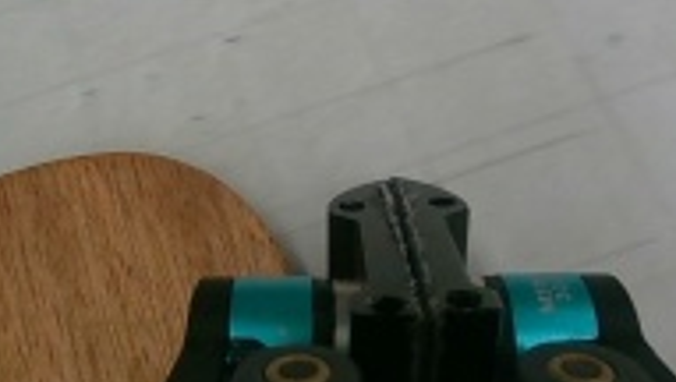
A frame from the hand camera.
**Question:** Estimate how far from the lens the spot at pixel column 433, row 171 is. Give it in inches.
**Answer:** 4.6 inches

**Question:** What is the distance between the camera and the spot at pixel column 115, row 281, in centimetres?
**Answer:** 10.8 centimetres

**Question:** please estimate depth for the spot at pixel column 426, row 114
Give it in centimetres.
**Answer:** 12.1 centimetres

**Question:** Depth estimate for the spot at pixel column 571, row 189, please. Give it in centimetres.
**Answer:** 11.5 centimetres

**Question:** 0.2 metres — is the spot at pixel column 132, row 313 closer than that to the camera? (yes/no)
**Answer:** yes

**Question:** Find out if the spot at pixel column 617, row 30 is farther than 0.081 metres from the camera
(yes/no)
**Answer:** yes

